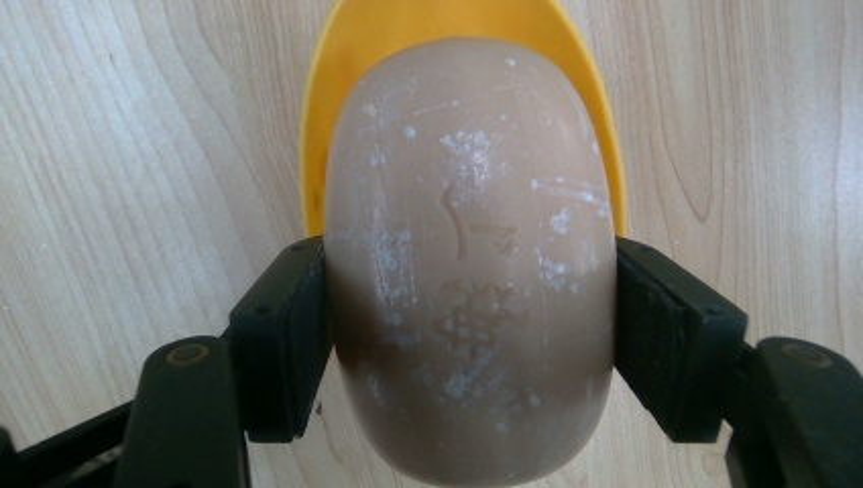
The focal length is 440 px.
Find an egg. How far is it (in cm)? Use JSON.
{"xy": [469, 236], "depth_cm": 6.5}
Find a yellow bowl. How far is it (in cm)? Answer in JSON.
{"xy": [375, 27], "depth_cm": 8.3}
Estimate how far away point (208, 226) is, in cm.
15.9
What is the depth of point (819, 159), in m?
0.16
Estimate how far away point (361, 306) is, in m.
0.07
